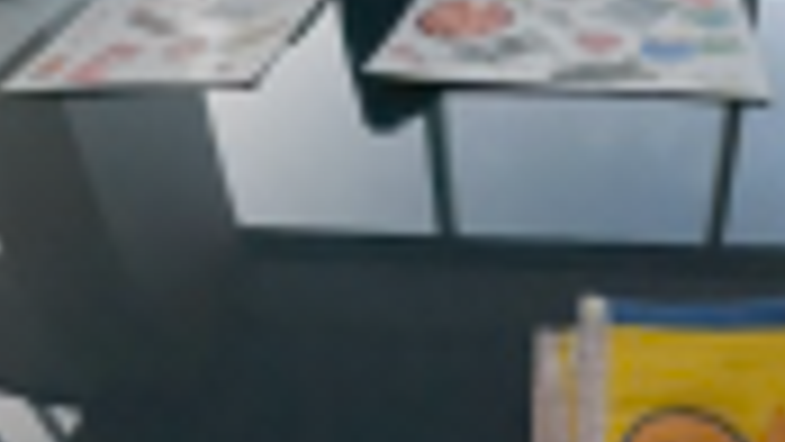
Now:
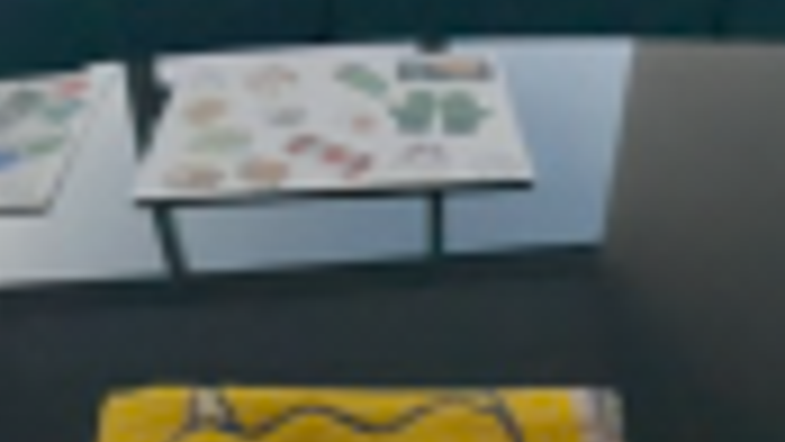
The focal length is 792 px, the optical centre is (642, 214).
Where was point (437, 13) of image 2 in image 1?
out of view
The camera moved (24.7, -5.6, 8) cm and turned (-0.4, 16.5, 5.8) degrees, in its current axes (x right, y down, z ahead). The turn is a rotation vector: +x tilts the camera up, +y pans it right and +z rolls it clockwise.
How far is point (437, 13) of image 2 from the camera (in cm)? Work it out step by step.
In image 1: out of view, so can't triangulate
Depth: about 81.2 cm
